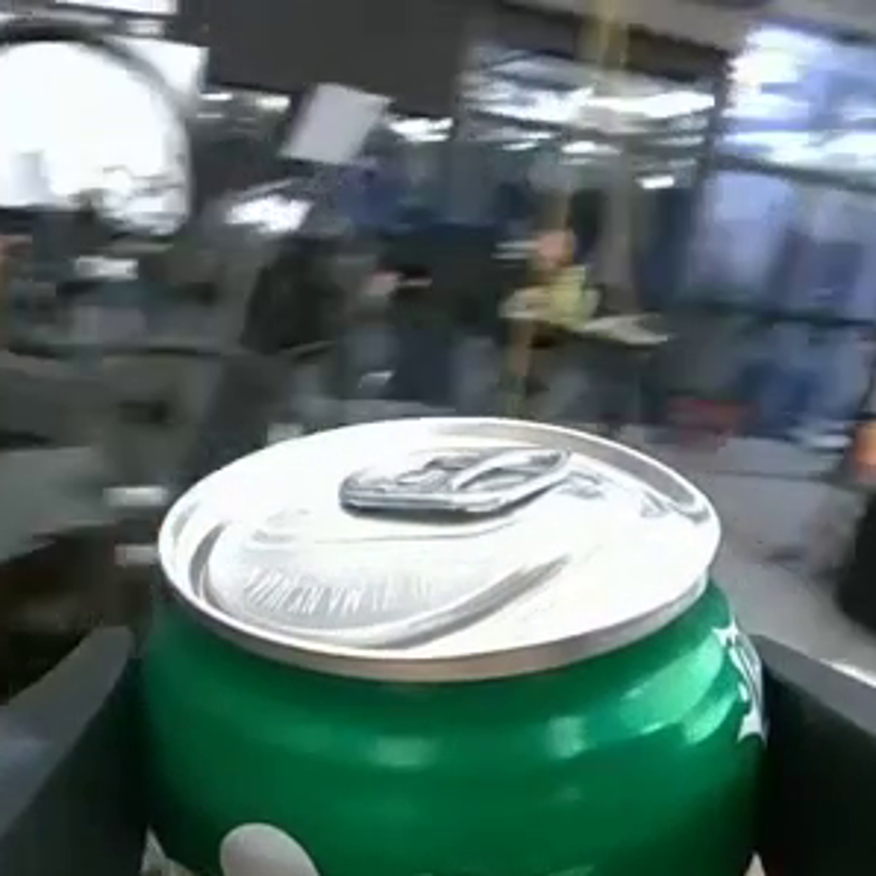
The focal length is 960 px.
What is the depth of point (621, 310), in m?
4.331
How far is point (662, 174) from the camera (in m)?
4.320
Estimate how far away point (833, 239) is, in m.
4.482
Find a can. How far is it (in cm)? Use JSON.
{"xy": [445, 733], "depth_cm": 7.3}
